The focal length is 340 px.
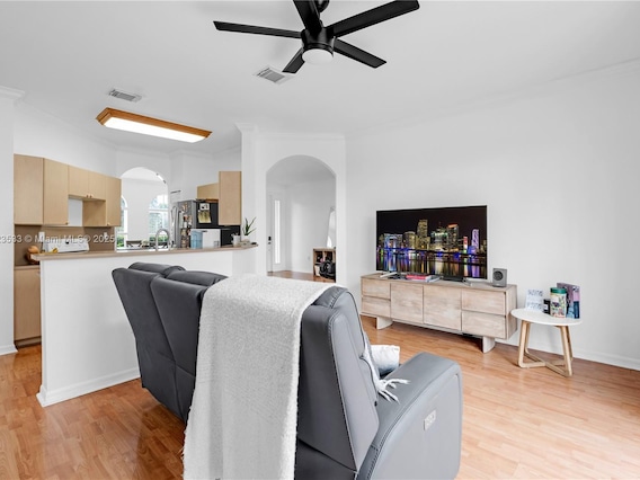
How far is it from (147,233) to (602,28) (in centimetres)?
973

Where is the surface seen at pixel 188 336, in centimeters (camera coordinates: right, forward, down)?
(-64, 169, 47)

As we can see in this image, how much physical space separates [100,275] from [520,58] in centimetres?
386

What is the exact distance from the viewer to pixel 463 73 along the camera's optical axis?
3.09 metres

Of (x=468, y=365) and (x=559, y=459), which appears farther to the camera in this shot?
(x=468, y=365)

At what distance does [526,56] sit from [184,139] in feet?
13.6

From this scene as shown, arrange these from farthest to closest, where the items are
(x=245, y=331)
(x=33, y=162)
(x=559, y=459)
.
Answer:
(x=33, y=162) > (x=559, y=459) > (x=245, y=331)

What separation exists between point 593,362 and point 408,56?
3.21m

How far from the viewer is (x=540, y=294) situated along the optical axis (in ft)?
10.7

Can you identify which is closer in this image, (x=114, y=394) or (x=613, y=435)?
(x=613, y=435)

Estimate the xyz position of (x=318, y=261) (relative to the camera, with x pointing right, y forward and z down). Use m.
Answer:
(-0.03, 8.11, 0.52)

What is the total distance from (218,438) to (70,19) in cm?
282

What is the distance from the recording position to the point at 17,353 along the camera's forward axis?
3583 millimetres

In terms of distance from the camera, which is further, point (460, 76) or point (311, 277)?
point (311, 277)

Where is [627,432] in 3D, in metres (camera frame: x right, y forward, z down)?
(1.88, 2.01, 1.17)

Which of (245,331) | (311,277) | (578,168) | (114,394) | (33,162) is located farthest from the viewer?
(311,277)

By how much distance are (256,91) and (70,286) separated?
2.42m

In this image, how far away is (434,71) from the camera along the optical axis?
3.06 m

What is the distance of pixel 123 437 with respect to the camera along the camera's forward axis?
2.06m

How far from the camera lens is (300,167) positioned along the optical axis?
22.5ft

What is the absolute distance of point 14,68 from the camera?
307 centimetres

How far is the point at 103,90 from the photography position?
3.55 metres

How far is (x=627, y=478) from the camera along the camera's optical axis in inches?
64.7
